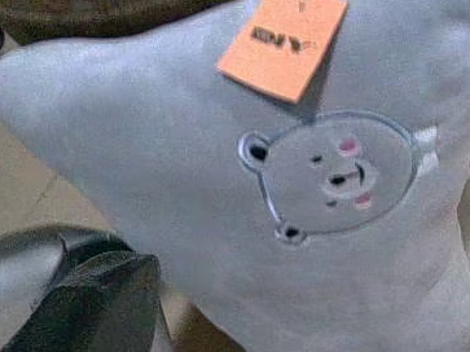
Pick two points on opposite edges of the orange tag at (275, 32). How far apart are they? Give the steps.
True size: about 3.5 cm
Endpoints: (250, 20), (322, 56)
Size in pixels = sqrt((322 - 250)^2 + (56 - 20)^2) = 80 px
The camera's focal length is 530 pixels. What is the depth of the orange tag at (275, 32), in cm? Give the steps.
Depth = focal length * true size / size in pixels = 530 * 3.5 / 80 = 23.2 cm
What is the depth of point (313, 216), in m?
0.274
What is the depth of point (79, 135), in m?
0.265
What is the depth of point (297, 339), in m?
0.392
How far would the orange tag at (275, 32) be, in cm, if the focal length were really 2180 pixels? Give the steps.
Depth = focal length * true size / size in pixels = 2180 * 3.5 / 80 = 95.4 cm
